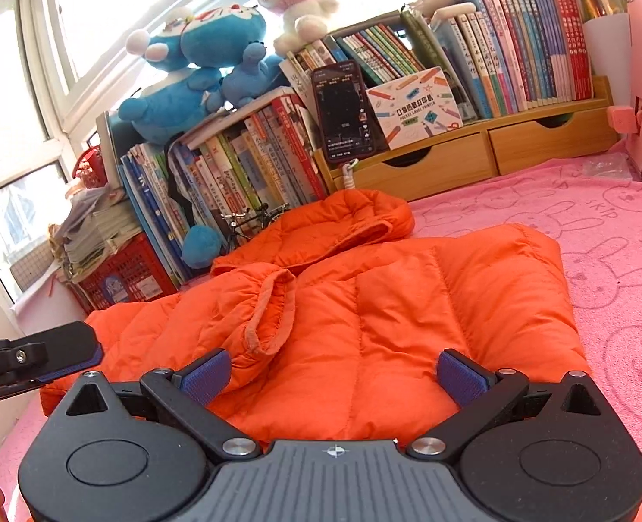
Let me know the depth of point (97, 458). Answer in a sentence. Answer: Along the camera's viewing axis, point (97, 458) is 4.2cm out.
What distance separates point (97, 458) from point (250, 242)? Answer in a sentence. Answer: Going straight from point (97, 458) to point (250, 242) covers 44.9cm.
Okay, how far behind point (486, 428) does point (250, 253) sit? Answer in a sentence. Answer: Along the optical axis, point (250, 253) is offset behind point (486, 428) by 39.0cm.
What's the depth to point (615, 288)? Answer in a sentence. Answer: The distance from the camera to point (615, 288) is 16.4cm.
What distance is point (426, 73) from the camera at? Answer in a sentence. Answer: The estimated depth of point (426, 73) from the camera is 38.4cm.
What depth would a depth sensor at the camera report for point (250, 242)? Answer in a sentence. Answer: The camera sees point (250, 242) at a depth of 48.2cm.
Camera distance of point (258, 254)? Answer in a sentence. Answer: Point (258, 254) lies at roughly 44.6cm from the camera.
